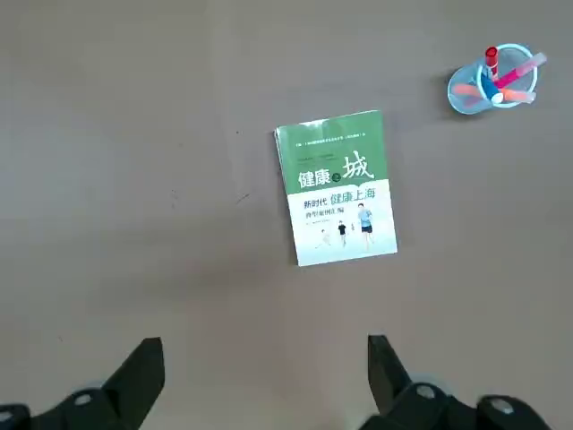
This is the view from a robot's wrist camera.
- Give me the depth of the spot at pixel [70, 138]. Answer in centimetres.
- Around 60.5 cm
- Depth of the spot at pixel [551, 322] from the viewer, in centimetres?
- Around 66.8 cm
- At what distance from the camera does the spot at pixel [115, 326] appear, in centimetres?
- Around 65.8 cm
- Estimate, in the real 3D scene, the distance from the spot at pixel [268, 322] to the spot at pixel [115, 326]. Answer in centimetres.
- Around 29.1 cm
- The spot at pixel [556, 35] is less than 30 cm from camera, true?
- No
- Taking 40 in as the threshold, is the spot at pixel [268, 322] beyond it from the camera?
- No
